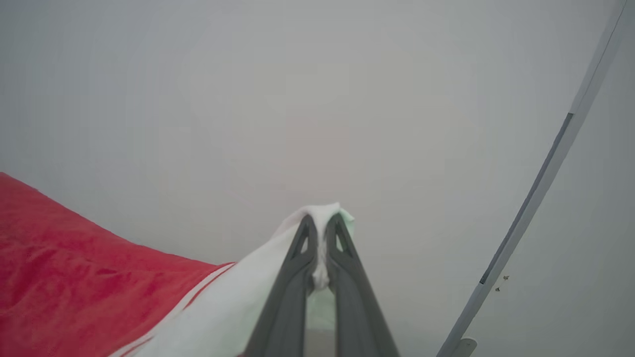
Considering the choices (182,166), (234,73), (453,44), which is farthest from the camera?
(182,166)

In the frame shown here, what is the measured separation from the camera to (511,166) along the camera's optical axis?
0.399 m

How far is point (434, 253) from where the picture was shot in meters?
0.501

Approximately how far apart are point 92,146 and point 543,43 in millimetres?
951

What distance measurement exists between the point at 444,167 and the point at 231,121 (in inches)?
16.28

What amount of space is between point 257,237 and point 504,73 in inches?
22.60

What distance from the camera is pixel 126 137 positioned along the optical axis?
0.575m

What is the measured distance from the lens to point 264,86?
0.452 meters

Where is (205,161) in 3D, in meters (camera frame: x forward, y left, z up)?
(0.547, 0.247, 0.036)

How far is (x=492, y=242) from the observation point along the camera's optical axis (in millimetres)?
462

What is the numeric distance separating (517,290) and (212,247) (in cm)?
74.6

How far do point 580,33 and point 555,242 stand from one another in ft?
1.270

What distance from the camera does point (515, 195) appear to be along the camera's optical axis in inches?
16.42

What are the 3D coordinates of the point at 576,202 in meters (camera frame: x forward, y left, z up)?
(0.436, -0.486, -0.047)

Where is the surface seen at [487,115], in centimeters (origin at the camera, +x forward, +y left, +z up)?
(38.0, -27.0, 9.8)

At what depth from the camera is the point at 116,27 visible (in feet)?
1.560

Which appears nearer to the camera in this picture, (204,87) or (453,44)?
(453,44)

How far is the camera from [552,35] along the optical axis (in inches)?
12.76

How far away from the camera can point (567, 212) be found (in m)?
0.447

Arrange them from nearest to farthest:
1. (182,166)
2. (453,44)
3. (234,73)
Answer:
(453,44) < (234,73) < (182,166)

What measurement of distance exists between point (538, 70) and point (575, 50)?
0.049 meters

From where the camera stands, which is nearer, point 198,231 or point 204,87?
point 204,87

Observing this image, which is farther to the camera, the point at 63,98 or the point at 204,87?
the point at 63,98
